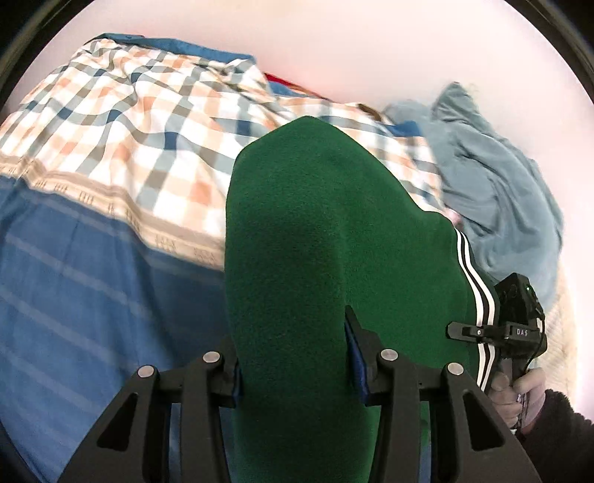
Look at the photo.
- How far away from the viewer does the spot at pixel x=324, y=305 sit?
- 0.086 m.
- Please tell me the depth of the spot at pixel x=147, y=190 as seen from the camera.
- 0.236 m.
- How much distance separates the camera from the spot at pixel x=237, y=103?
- 0.359 m.
